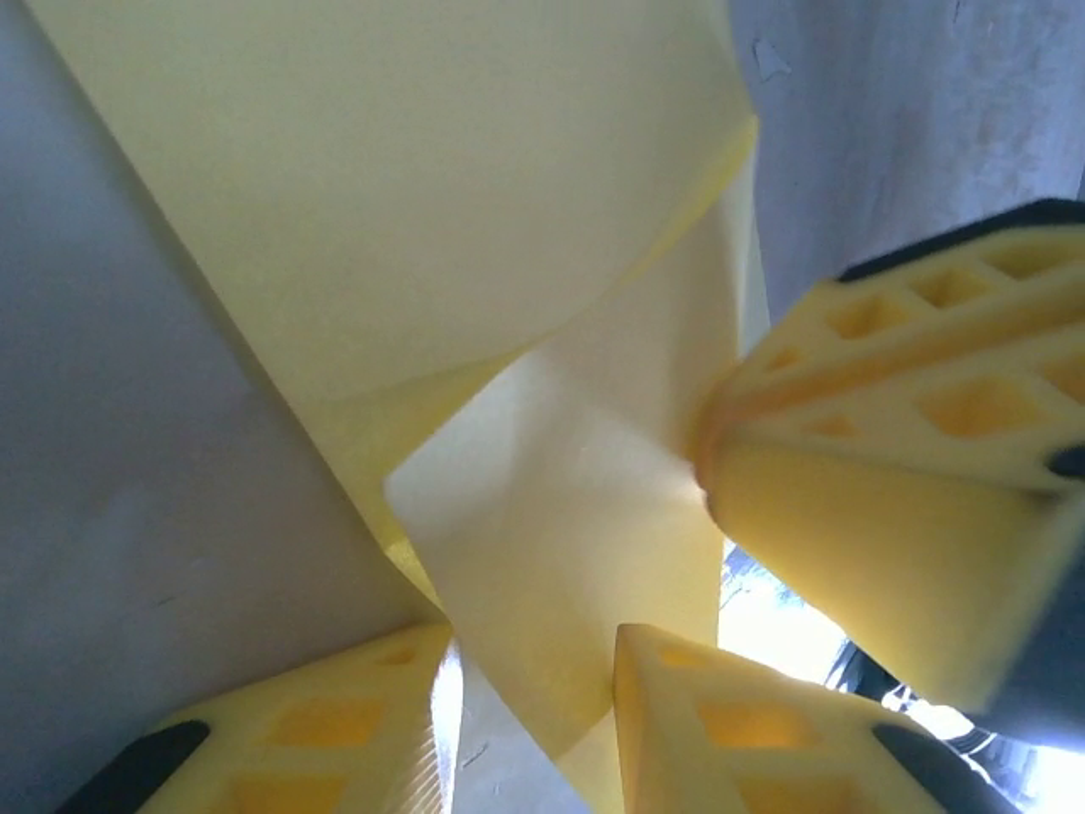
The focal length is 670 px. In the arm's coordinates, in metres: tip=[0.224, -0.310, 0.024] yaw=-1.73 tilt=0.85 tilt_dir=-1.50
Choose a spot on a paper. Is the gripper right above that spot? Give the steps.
Paper: at (509, 255)
Going straight down, the gripper lands at: (490, 629)
Gap right in the picture ≈ 0.004 m
Gap up in the picture ≈ 0.054 m
Picture right, in the arm's axes = (cos(yaw), sin(yaw)) = (cos(-1.73), sin(-1.73)) = (-0.159, -0.987)
Picture up, in the arm's axes = (-sin(yaw), cos(yaw)) = (0.987, -0.159)
Move = gap right * picture right + gap up * picture up = 0.004 * (-0.159, -0.987) + 0.054 * (0.987, -0.159) = (0.053, -0.013) m
Target = tip + move = (0.224, -0.310) + (0.053, -0.013) = (0.277, -0.323) m
Distance to move = sqrt(0.053^2 + (-0.013)^2) = 0.055 m
Lined up (within 0.02 m)? 0.055 >= 0.02, so no
